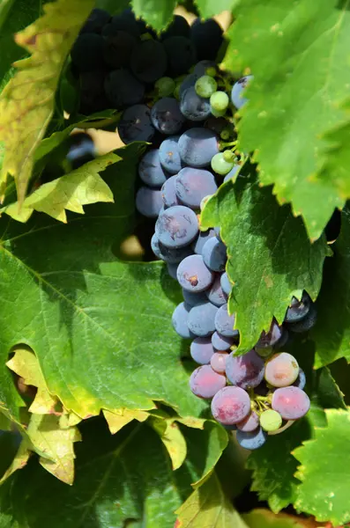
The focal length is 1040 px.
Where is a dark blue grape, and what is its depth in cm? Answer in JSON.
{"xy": [149, 61], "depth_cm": 38.8}
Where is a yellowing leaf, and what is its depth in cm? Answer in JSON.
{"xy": [33, 378], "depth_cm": 41.8}
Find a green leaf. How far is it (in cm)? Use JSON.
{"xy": [264, 254], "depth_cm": 36.5}
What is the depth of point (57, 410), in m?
0.418
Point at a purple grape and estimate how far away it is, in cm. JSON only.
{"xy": [194, 186], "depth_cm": 37.3}
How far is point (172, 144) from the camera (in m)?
0.384
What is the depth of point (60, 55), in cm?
35.7
